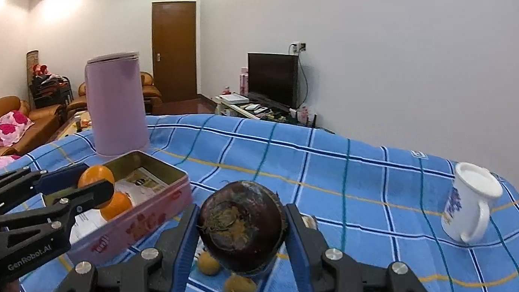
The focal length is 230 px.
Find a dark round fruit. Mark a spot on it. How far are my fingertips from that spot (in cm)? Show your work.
Where the fingertips would meet: at (241, 213), depth ≈ 12.9 cm
Dark round fruit: at (242, 225), depth ≈ 9.7 cm
Ahead = object depth - fingertip depth = 9.7 - 12.9 = -3.2 cm
Right of the fingertips ≈ 0.0 cm
Down from the fingertips ≈ -0.4 cm
Straight-line distance = √(ahead² + right² + down²) = √((-3.2)² + 0.0² + (-0.4)²) = 3.2 cm
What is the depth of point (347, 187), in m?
0.365
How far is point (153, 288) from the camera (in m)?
0.063
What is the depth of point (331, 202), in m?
0.329
